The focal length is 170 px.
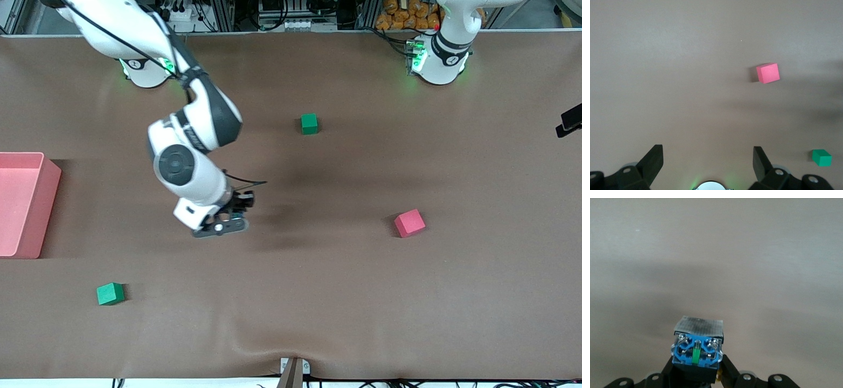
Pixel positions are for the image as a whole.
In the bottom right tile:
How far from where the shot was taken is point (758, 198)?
27.1 cm

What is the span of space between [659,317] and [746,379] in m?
0.240

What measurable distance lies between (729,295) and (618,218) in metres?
0.232

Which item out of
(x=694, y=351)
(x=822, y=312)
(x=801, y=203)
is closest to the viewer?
(x=694, y=351)

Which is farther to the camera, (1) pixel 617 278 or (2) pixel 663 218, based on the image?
(1) pixel 617 278

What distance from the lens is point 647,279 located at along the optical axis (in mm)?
306

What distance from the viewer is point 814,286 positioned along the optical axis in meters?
0.283

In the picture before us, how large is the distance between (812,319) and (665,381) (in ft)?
0.874

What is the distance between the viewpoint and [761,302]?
11.60 inches

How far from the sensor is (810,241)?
10.77 inches

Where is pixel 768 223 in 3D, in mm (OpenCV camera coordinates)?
(82, -109, 275)

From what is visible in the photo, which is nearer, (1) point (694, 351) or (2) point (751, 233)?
(1) point (694, 351)

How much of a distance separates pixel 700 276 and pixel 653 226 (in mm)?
115

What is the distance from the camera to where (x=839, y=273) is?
277mm

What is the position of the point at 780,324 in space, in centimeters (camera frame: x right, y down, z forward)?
(11.1, 5.4, 29.7)

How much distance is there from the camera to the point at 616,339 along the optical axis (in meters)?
0.331

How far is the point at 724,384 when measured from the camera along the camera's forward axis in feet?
0.383

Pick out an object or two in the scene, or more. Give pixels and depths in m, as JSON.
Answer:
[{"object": "button", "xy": [696, 352], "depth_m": 0.121}]
